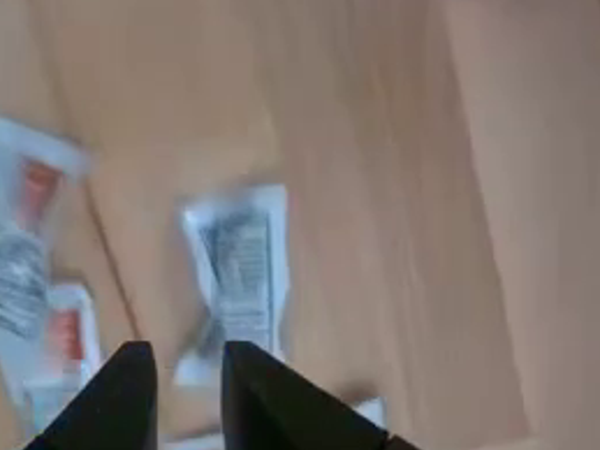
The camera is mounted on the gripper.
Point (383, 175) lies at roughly 19.6 centimeters from the camera.
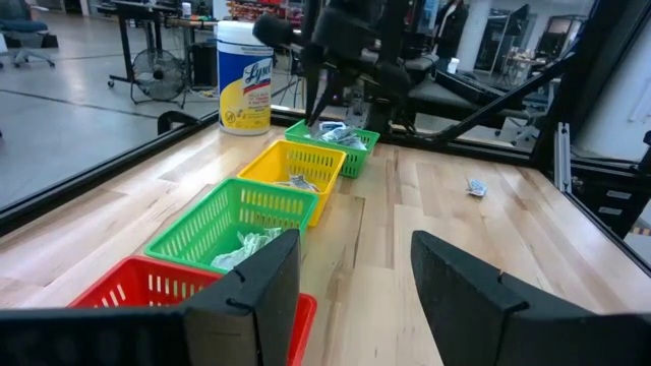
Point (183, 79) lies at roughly 322.3 centimeters from the camera.
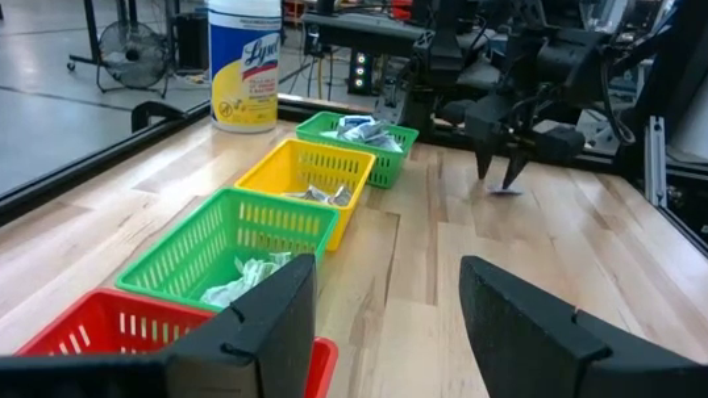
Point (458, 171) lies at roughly 67.9 centimeters from the camera.
